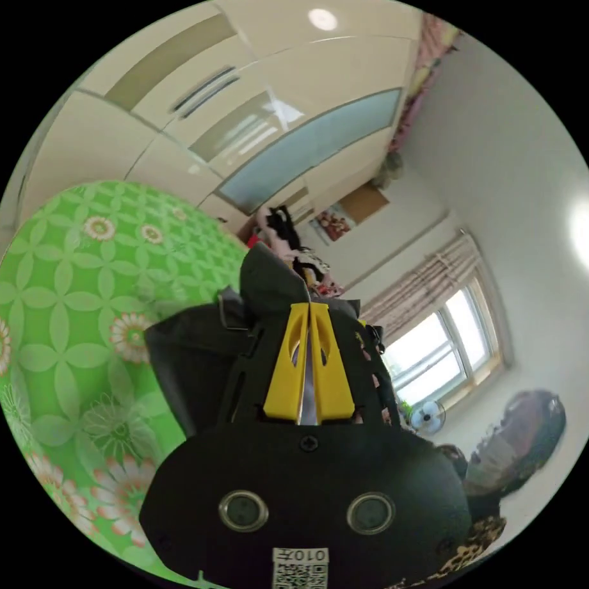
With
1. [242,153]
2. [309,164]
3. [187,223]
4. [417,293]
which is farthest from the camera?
[417,293]

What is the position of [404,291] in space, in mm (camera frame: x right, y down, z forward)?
(1348, -50, 1961)

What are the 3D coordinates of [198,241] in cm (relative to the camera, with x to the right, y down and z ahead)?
(-31.2, -17.7, 53.2)

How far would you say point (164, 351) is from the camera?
0.720 ft

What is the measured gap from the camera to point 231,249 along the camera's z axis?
73.4 cm

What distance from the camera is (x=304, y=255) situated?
1.943 meters

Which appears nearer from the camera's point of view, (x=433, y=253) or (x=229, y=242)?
(x=229, y=242)

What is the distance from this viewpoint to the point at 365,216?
2.285m

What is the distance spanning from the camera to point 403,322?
6.615ft

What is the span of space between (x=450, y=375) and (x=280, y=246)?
356.0 cm

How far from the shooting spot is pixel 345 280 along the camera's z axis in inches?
93.19

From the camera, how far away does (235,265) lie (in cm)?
67.7

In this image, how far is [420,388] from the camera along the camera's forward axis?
7.843ft

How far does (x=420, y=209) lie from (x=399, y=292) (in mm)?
1371

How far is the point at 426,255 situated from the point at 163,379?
9.138 ft

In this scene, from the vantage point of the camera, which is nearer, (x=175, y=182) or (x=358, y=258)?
(x=175, y=182)

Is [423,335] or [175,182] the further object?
[423,335]

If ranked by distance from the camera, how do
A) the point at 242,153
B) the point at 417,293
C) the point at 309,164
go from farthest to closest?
the point at 417,293 → the point at 309,164 → the point at 242,153

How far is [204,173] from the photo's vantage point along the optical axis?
2.424 ft

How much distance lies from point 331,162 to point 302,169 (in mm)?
312

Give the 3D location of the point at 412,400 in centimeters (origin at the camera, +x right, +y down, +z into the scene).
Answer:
(208.2, 184.0, 241.2)

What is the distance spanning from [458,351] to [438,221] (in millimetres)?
2175

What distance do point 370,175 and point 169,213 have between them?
2330mm
